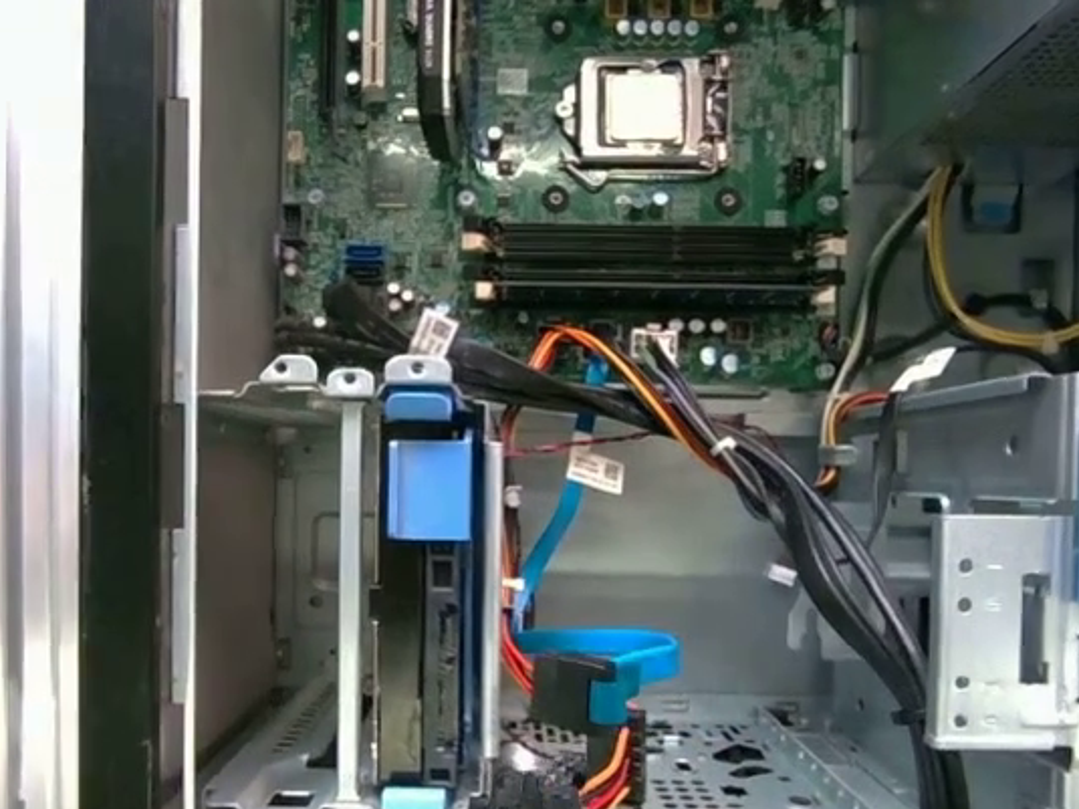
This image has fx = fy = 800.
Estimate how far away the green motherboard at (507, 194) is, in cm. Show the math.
Actual size ~ 24.1 cm
Opposite edges: (287, 194), (842, 194)
Size in pixels = 842 - 287 = 555 px
Depth = focal length * actual size / size in pixels = 800 * 24.1 / 555 = 34.7 cm
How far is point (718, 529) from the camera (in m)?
0.367
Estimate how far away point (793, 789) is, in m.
0.280
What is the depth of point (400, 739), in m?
0.216
